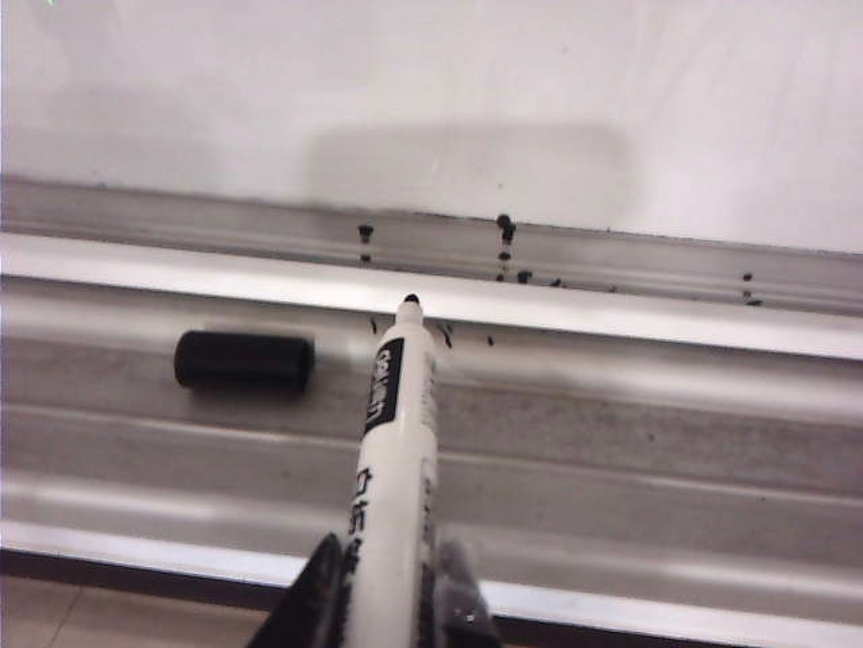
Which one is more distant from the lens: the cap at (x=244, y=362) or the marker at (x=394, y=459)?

cap

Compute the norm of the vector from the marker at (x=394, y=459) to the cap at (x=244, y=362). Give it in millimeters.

66

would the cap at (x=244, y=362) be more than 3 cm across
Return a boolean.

False

